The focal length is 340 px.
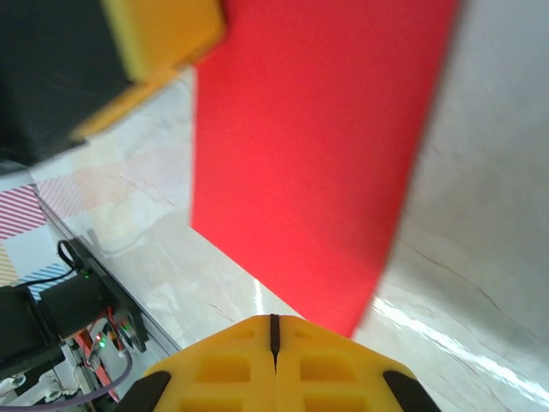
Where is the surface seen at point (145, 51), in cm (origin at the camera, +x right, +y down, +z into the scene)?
(-3.4, -4.2, 9.1)

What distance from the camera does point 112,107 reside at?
0.096 m

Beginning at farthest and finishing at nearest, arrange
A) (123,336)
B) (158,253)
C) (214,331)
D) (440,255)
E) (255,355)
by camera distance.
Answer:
(123,336), (158,253), (214,331), (440,255), (255,355)

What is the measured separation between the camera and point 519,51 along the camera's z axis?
0.062m

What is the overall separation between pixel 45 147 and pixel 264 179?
7.0cm

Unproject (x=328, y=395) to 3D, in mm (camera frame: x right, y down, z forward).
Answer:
(10, 31, 56)

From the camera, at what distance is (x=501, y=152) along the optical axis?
7.0 cm

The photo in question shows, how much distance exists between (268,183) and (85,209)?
0.309m

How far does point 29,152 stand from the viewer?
0.096m

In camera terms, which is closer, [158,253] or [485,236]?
[485,236]

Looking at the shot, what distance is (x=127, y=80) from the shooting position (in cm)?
9.2

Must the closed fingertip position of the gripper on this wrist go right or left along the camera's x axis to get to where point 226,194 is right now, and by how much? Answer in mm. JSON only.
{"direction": "left", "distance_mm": 21}

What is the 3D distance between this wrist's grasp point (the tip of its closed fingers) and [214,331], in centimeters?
14.3

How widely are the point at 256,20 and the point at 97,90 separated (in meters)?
0.051

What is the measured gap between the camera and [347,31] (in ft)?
0.274

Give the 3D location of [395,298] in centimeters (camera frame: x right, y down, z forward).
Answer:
(3.9, 2.8, 10.4)

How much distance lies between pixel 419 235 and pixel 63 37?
0.350 feet

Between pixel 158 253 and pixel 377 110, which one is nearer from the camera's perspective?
pixel 377 110

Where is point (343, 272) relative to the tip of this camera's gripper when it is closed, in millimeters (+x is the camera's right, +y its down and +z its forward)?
(24, -13, 23)

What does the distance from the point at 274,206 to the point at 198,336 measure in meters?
0.163

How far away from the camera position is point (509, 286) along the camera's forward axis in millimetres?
78

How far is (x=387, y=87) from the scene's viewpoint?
0.081 metres

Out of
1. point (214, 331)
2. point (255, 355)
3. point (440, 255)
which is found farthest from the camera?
point (214, 331)

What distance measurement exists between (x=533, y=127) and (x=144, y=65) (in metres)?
0.092

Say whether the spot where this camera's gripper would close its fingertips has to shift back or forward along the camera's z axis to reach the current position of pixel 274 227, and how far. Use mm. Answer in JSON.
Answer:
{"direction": "forward", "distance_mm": 41}

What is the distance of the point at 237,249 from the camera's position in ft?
0.528

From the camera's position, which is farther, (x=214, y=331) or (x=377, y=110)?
(x=214, y=331)
